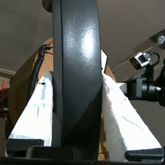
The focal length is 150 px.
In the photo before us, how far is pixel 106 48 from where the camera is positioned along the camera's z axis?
783 millimetres

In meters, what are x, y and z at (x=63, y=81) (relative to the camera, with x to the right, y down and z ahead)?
(-0.012, -0.001, 0.090)

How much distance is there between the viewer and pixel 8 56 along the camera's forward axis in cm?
69.0

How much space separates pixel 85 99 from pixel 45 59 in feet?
1.081

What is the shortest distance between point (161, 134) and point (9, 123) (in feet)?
3.077

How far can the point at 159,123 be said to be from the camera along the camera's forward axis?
102.2 cm

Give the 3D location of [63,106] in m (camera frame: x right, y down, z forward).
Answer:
(-0.012, 0.014, 0.090)

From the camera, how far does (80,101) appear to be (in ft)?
0.304

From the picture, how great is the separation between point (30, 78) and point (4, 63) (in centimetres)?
48.6

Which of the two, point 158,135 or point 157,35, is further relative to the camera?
point 158,135

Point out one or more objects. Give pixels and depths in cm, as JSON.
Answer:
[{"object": "phone handset", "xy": [76, 57], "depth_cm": 9.4}]

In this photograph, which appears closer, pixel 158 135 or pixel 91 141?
pixel 91 141

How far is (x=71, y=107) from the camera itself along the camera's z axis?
91mm

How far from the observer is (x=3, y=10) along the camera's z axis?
46.2 centimetres

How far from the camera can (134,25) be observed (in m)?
0.666

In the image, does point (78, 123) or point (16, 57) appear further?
point (16, 57)

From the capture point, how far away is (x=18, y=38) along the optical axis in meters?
0.596

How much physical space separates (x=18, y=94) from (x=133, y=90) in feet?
0.997
